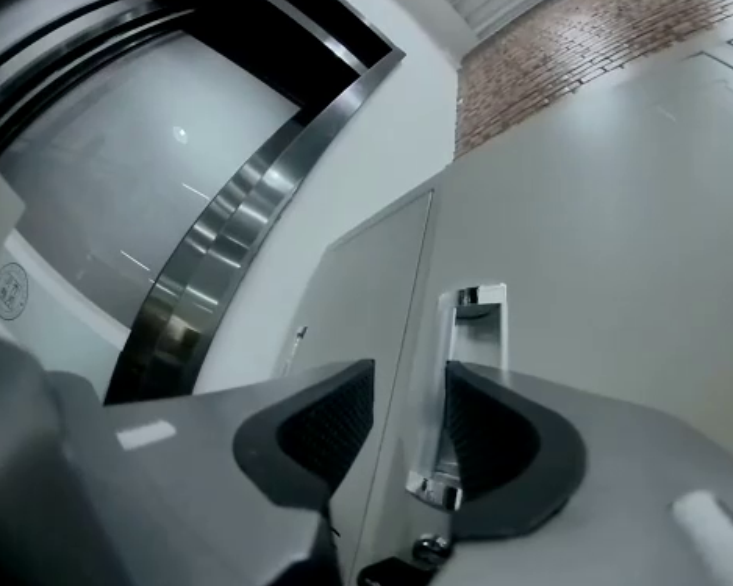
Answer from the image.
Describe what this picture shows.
A gripper with two dark, textured fingers is positioned in front of a shiny metal handle on a pale grey door, with a metal-framed dark opening to the left and brickwork at the upper right.

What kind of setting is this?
It is an indoor space with pale cabinet-like doors, a white wall and some brickwork.

From this vantage point, how far off is point [241, 297]? Report lengths in m.
0.404 meters

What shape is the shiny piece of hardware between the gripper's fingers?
It is a long, narrow rectangle.

What's the depth of the handle @ [479, 319] in this frame? Report lengths in m.
0.132 meters

For this image, determine the depth of point [615, 97]. Report lengths in m.
0.072 meters

Where along the depth axis is point [510, 177], counting from the camera? Report lengths in m.
0.144 meters

